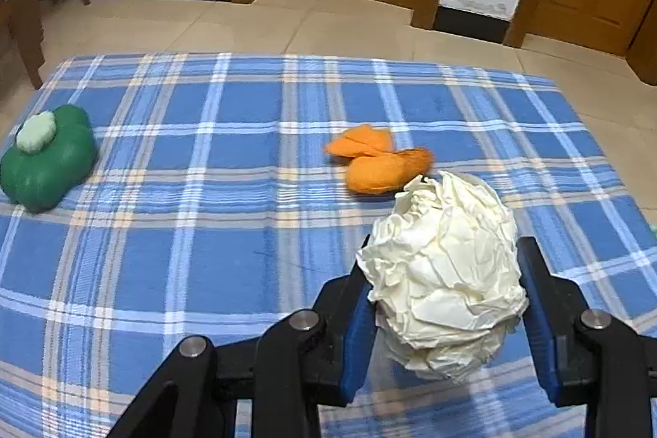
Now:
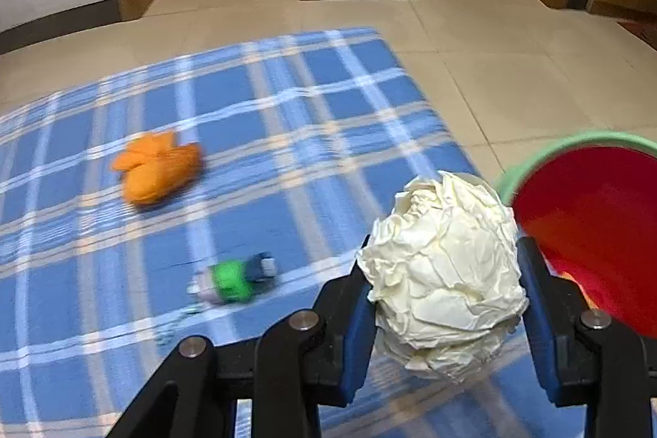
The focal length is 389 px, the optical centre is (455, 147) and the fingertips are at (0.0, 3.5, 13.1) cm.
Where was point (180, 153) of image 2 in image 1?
[421, 155]
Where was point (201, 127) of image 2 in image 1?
[414, 134]
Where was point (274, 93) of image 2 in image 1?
[481, 119]
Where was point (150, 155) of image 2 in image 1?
[376, 148]
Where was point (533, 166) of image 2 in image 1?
out of view
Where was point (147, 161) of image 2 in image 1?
[375, 153]
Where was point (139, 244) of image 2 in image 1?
[359, 231]
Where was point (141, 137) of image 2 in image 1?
[357, 128]
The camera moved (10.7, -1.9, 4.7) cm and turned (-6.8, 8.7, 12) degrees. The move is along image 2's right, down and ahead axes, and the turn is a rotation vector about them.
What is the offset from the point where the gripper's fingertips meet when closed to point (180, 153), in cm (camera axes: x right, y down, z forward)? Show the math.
Match in image 1: (421, 155)
Lens distortion: too large to triangulate
Estimated depth ~ 19.4 cm
Right of the camera ~ -16.8 cm
Down from the camera ~ 0.4 cm
Offset = (right, down, depth) - fingertips = (-16.8, 0.4, 19.4) - (0.0, 3.5, 13.1) = (-16.8, -3.1, 6.3) cm
Would closing now pinch that exact spot? no
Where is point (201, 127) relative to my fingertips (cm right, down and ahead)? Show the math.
Match in image 1: (414, 134)
Lens distortion: too large to triangulate
Estimated depth ~ 24.2 cm
Right of the camera ~ -18.7 cm
Down from the camera ~ -1.4 cm
Offset = (right, down, depth) - fingertips = (-18.7, -1.4, 24.2) - (0.0, 3.5, 13.1) = (-18.7, -4.9, 11.1) cm
Would closing now pinch that exact spot? no
